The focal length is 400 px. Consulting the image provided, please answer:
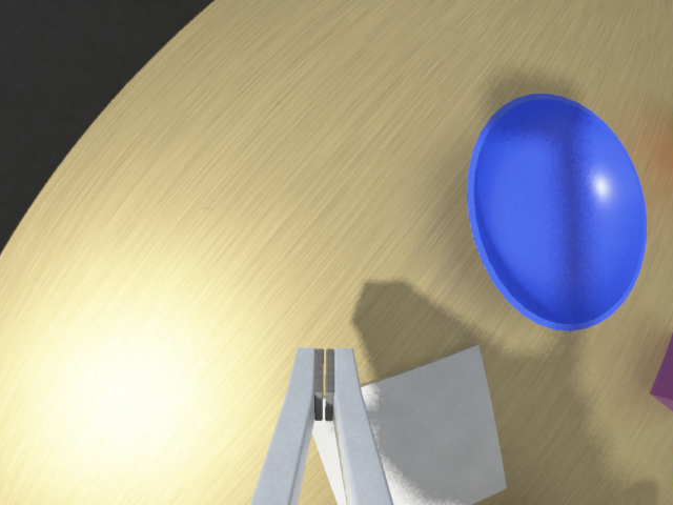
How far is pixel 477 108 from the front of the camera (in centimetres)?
18.9

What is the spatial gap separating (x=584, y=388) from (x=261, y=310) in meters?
0.182

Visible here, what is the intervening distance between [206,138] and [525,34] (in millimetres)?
194

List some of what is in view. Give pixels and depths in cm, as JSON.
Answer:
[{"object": "tile", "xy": [429, 433], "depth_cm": 17.1}, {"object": "bowl", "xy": [556, 211], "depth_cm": 18.6}]

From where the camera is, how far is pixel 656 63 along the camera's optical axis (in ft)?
0.698

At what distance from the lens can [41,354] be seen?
0.514 feet

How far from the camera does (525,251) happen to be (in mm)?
182

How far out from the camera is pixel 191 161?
17.2cm

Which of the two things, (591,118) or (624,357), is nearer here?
(591,118)

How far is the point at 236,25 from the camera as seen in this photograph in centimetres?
17.9

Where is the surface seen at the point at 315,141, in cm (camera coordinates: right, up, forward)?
(-0.9, 5.1, 17.8)

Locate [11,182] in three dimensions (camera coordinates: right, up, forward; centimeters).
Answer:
(-47.1, 10.2, 43.3)

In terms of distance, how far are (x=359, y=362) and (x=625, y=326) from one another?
0.538 feet

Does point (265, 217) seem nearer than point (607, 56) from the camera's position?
Yes

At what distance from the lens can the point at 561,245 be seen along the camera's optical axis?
7.27 inches

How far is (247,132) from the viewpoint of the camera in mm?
175

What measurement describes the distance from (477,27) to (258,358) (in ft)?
0.697
